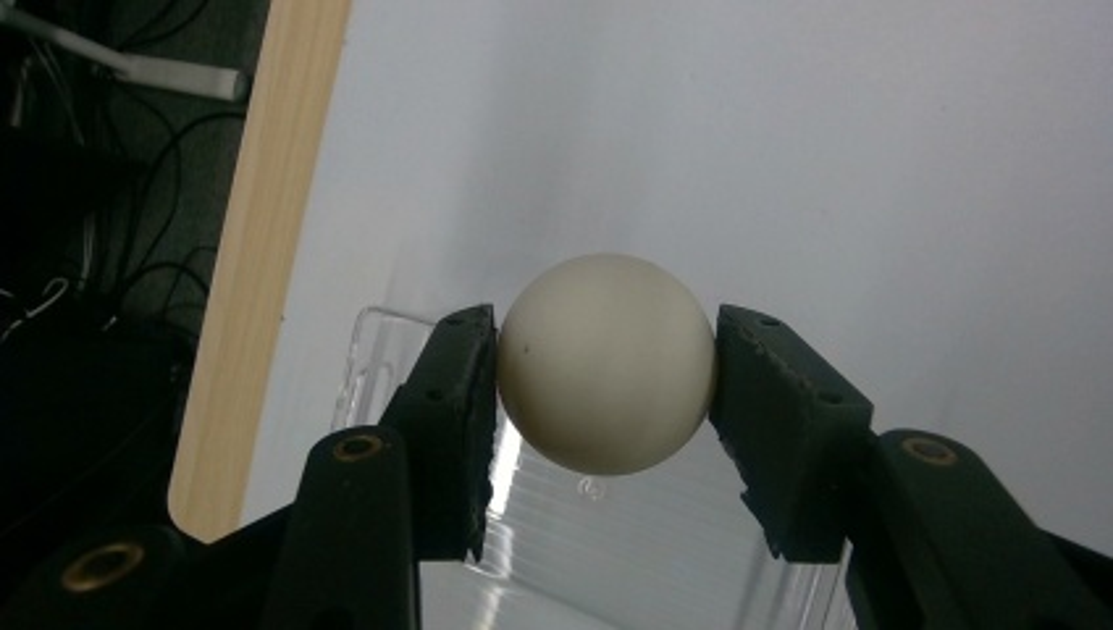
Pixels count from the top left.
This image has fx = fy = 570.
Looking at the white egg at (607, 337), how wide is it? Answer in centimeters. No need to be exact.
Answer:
Looks like 4cm.
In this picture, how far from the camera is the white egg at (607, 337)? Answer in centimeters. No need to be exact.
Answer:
The white egg at (607, 337) sits about 9cm away.
